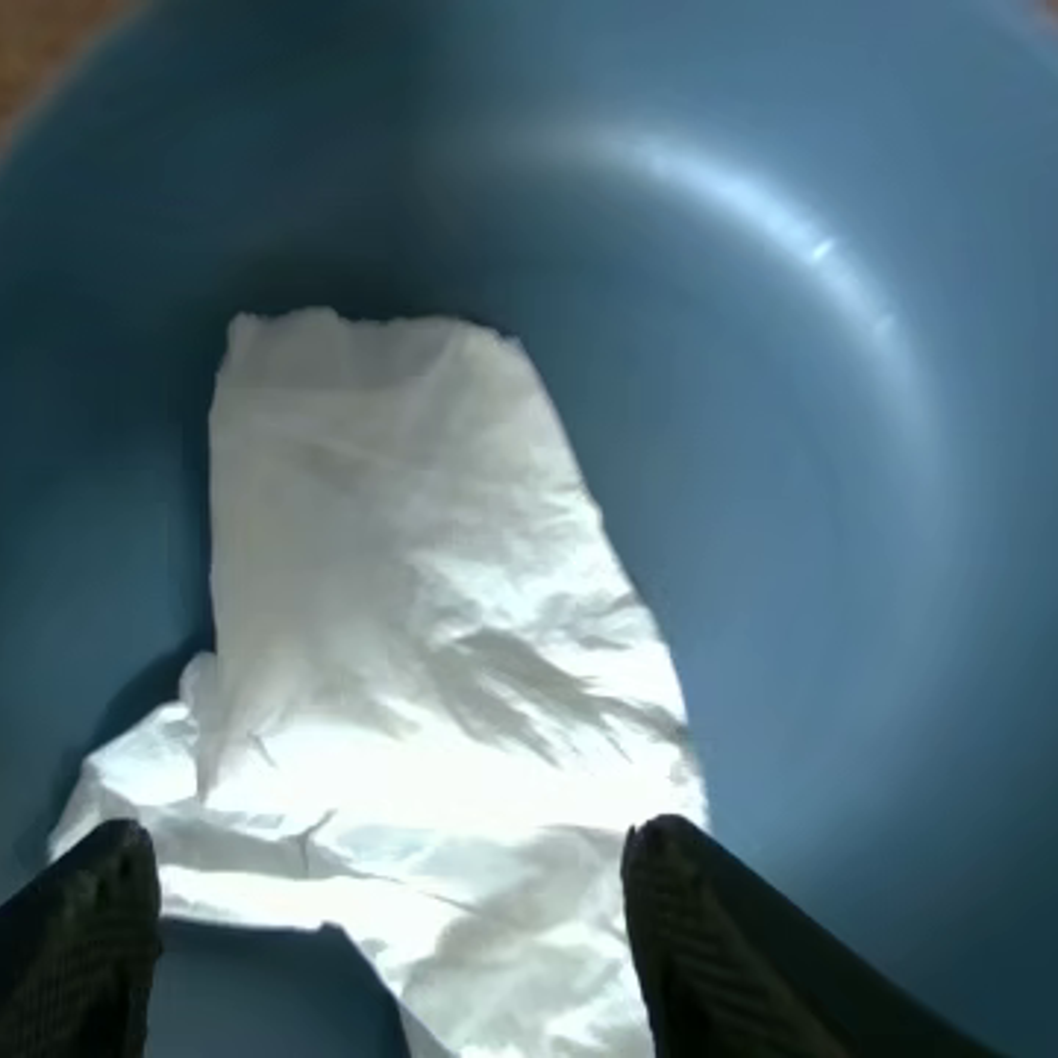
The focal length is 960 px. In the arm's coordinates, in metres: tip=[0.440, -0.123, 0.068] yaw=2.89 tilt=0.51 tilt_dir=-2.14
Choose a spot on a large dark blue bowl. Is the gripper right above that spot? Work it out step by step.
Large dark blue bowl: pixel (830, 233)
Going straight down, the gripper lands at: (335, 770)
Gap right in the image ≈ 0.085 m
Gap up in the image ≈ 0.087 m
Image right, in the arm's axes = (cos(yaw), sin(yaw)) = (cos(2.89), sin(2.89)) = (-0.969, 0.249)
Image up, in the arm's axes = (-sin(yaw), cos(yaw)) = (-0.249, -0.969)
Move = gap right * image right + gap up * image up = 0.085 * (-0.969, 0.249) + 0.087 * (-0.249, -0.969) = (-0.104, -0.063) m
Target = tip + move = (0.440, -0.123) + (-0.104, -0.063) = (0.336, -0.186) m
Distance to move = sqrt((-0.104)^2 + (-0.063)^2) = 0.122 m
Lined up (within 0.02 m)? 0.122 >= 0.02, so no
